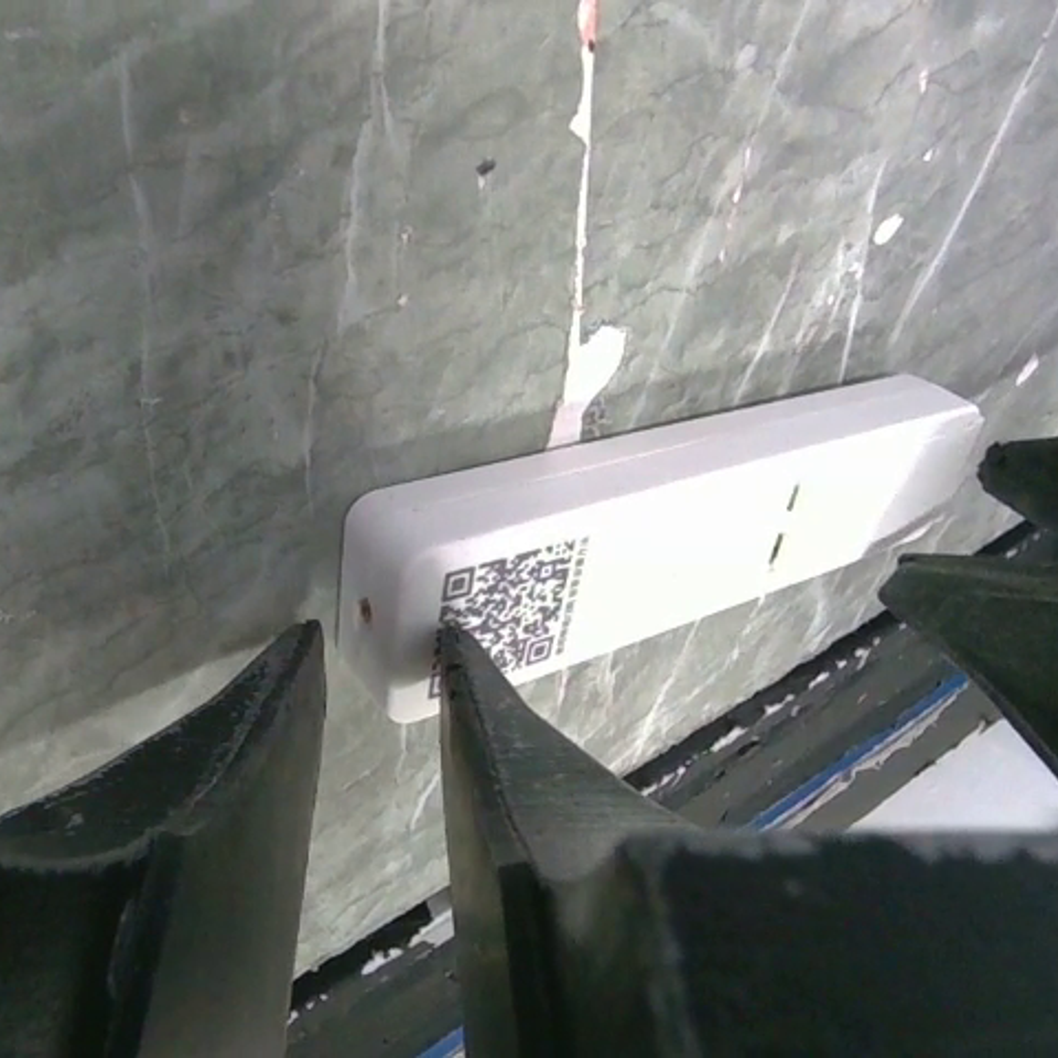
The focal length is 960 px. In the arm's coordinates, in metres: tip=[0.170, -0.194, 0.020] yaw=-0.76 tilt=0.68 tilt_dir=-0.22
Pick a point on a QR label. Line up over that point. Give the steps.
QR label: pixel (508, 596)
Spot straight below the gripper: (379, 646)
Offset right in the image ≈ 0.019 m
Offset up in the image ≈ 0.006 m
Image right, in the arm's axes = (cos(yaw), sin(yaw)) = (cos(-0.76), sin(-0.76)) = (0.725, -0.689)
Image up, in the arm's axes = (-sin(yaw), cos(yaw)) = (0.689, 0.725)
Move = offset right · image right + offset up · image up = 0.019 · (0.725, -0.689) + 0.006 · (0.689, 0.725) = (0.018, -0.009) m
Goal = tip + move = (0.170, -0.194) + (0.018, -0.009) = (0.188, -0.203) m
Distance to move = √(0.018² + (-0.009)²) = 0.02012 m
Lined up to begin with (within 0.02 m)? 0.02012 ≥ 0.02, so no
